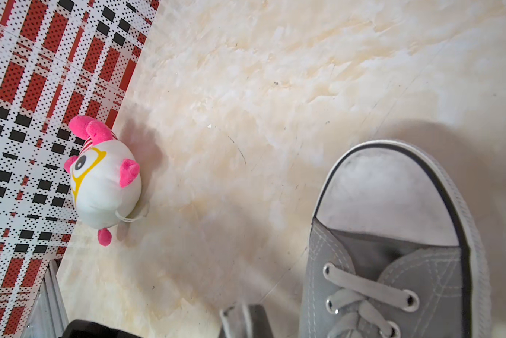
False or true: from the camera, it is false that the grey sneaker is right of the pink-and-white plush toy?
A: true
B: false
B: false

Does a rightward nudge carry the pink-and-white plush toy away from the centre or toward the centre of the image?
A: toward the centre
B: away from the centre
A: toward the centre

Should a planner that only sees the left half of the picture be able to grasp the grey sneaker?
A: yes
B: no
B: no

Suppose a depth sensor's output is colored so far things are bright and near things are dark. Which of the pink-and-white plush toy or the grey sneaker shows up brighter?
A: the pink-and-white plush toy
B: the grey sneaker
A: the pink-and-white plush toy

Suppose the gripper picks items starting from the bottom of the frame and working up. Which of the grey sneaker or the pink-and-white plush toy does it pick second?
A: the pink-and-white plush toy
B: the grey sneaker
A: the pink-and-white plush toy

If the rule is 'grab the pink-and-white plush toy unless it is farther from the camera than the grey sneaker', should the pink-and-white plush toy be grabbed?
A: no
B: yes
A: no

